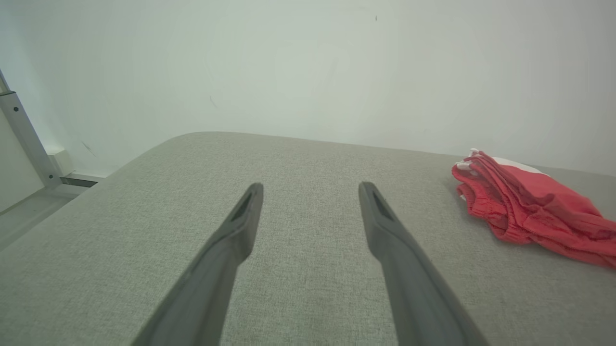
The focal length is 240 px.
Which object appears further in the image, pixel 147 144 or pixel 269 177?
pixel 147 144

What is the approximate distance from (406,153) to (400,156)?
0.092 feet

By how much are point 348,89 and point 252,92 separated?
255 millimetres

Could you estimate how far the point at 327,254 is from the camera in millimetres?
233

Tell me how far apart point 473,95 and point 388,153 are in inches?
13.21

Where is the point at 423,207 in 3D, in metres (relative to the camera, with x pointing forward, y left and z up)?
(0.300, -0.147, -0.032)

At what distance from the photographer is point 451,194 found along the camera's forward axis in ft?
1.09

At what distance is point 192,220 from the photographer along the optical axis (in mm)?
263

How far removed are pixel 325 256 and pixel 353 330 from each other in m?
0.07

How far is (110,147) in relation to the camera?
0.75 m

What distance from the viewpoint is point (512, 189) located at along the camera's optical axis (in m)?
0.26

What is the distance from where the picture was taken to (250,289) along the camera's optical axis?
0.20 meters

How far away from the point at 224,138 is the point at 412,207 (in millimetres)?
377

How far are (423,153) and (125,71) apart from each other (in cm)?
79.9

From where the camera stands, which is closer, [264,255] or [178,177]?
[264,255]

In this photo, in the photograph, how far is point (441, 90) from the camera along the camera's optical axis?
1.915 feet

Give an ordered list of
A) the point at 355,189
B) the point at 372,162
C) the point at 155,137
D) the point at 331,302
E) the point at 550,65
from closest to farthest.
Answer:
the point at 331,302 < the point at 355,189 < the point at 372,162 < the point at 550,65 < the point at 155,137

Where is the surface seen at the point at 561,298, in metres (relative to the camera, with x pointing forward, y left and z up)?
(0.209, -0.240, -0.111)

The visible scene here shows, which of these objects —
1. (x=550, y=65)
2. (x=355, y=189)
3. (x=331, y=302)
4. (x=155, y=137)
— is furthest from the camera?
(x=155, y=137)

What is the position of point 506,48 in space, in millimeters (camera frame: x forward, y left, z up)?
(524, -459, 313)

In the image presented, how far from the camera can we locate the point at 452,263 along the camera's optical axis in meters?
0.23

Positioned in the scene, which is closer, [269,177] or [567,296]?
[567,296]

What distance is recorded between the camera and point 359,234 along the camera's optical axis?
0.839 feet
